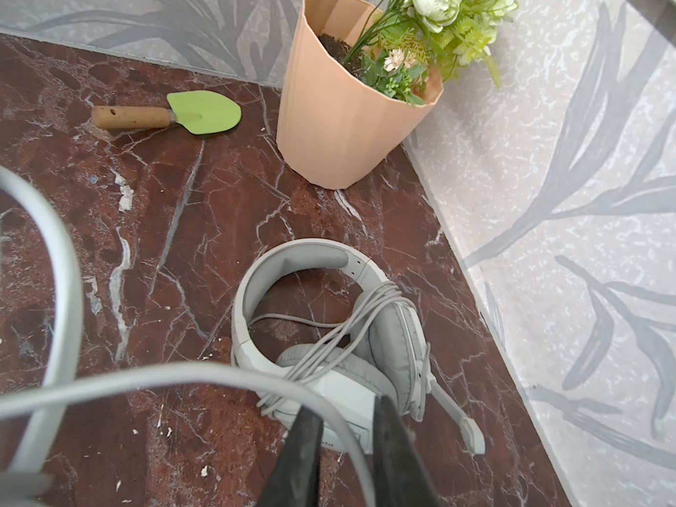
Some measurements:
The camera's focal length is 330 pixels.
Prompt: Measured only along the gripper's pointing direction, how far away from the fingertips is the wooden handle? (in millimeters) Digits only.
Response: 313

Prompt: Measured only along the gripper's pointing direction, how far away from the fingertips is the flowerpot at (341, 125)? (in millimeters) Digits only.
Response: 334

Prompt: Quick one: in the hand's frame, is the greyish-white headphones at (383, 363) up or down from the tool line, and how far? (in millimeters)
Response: 160 down

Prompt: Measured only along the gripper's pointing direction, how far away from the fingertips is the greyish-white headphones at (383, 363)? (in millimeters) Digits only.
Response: 157

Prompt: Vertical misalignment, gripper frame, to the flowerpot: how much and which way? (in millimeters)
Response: 8 up

